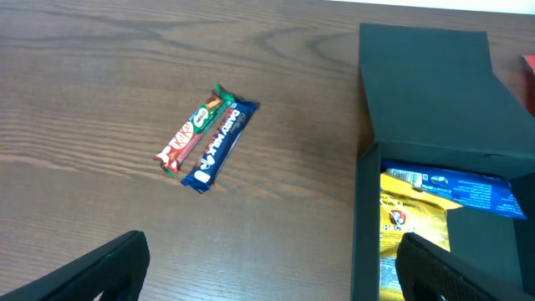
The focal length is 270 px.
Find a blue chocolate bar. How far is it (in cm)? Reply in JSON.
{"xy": [199, 179], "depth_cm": 35.3}
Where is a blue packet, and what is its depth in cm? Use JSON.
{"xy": [480, 191], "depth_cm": 31.2}
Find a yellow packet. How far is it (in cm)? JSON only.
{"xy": [413, 209], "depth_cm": 30.7}
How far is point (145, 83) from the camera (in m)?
0.43
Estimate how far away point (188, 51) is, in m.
0.45
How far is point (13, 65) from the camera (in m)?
0.45
